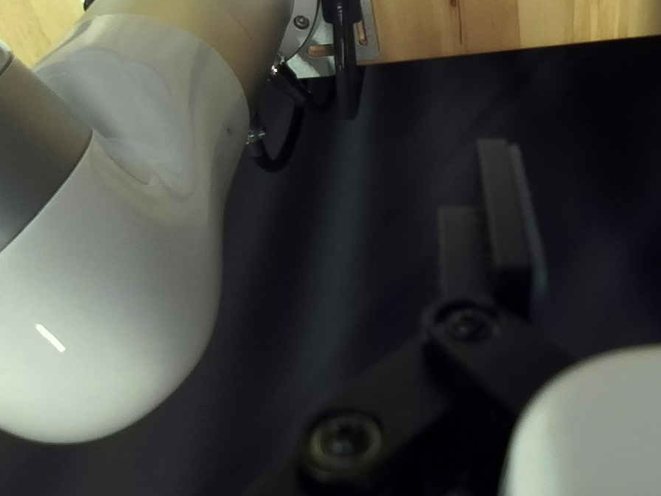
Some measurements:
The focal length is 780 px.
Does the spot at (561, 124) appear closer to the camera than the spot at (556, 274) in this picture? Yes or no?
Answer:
no
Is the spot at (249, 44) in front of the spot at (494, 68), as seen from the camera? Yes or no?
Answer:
yes
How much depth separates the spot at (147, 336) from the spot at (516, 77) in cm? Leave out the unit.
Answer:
58.2
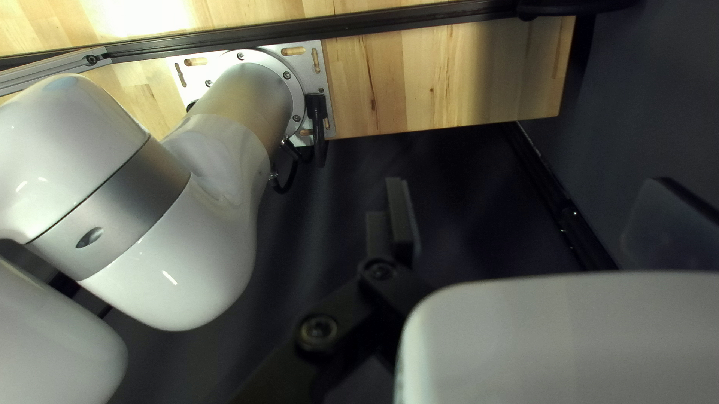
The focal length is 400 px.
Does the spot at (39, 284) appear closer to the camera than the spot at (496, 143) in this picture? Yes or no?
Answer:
yes
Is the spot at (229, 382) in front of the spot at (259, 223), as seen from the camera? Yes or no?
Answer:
yes
